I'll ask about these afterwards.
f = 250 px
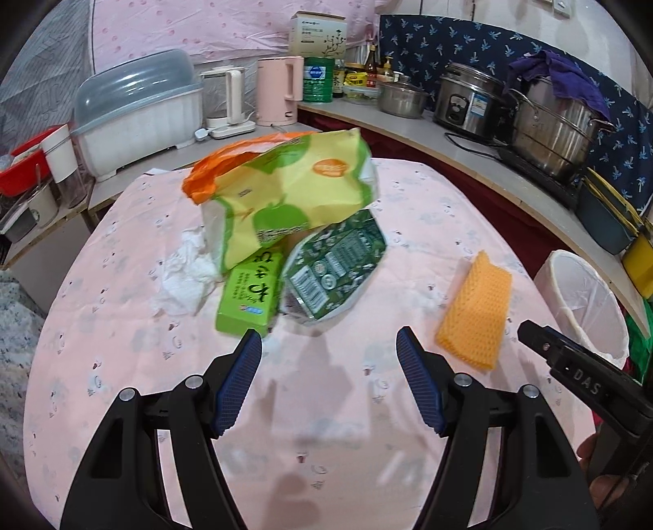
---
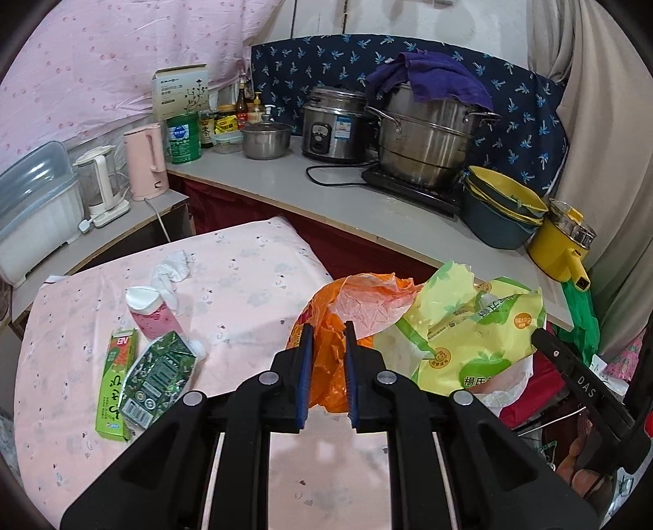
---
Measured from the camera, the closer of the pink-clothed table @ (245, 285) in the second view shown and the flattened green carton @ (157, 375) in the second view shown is the flattened green carton.
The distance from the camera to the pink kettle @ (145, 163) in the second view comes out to 588 millimetres.
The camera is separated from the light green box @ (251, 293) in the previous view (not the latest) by 199 millimetres.
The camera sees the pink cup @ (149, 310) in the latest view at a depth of 233 millimetres.
